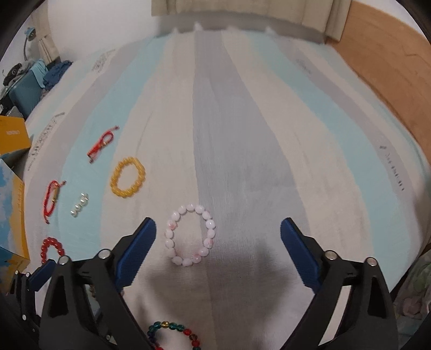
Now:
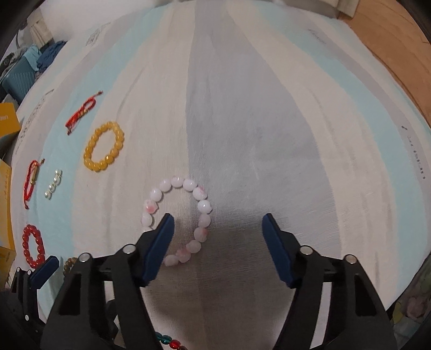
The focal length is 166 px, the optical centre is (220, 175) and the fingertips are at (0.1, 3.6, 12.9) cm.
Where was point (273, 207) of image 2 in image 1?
[259, 224]
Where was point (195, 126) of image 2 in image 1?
[201, 164]
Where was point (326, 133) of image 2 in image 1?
[303, 165]
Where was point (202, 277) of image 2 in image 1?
[210, 275]
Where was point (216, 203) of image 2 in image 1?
[219, 222]
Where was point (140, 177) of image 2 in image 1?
[162, 203]
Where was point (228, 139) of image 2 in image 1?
[226, 175]
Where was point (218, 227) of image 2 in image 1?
[220, 238]
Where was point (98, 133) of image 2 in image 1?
[121, 166]
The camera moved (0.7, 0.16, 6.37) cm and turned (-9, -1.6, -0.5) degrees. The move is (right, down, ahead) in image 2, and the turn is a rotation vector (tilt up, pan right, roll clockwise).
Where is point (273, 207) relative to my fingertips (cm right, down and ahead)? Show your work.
Match in image 1: (259, 224)
Lens distortion: small
With the camera's turn undone = (259, 224) rotated by (9, 1.6, 0.5) degrees = (262, 197)
Parallax in x = 262 - 273 = -11 px
Pixels from centre = 262 - 220 = 42 px
Depth = (focal length · move right - pixels from centre · move ahead) / parallax = (166 · 0.7 - 42 · 6.37) / (-11) = (116.2 - 267.54) / (-11) = -151.34 / (-11) = 13.8 cm
Right of the camera ≈ 4.6 cm
Down from the camera ≈ 2.8 cm
Offset = (right, down, depth) - fingertips = (4.6, 2.8, 13.8) - (0.1, 3.6, 12.9) = (4.5, -0.8, 0.9) cm
Between the fingers? maybe
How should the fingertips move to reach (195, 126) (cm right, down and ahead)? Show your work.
Match in image 1: (201, 164)
Lens distortion: too large to triangulate
Depth ≈ 17.4 cm
Right of the camera ≈ -2.7 cm
Down from the camera ≈ -5.3 cm
Offset = (right, down, depth) - fingertips = (-2.7, -5.3, 17.4) - (0.1, 3.6, 12.9) = (-2.8, -8.9, 4.5) cm
Between the fingers? no
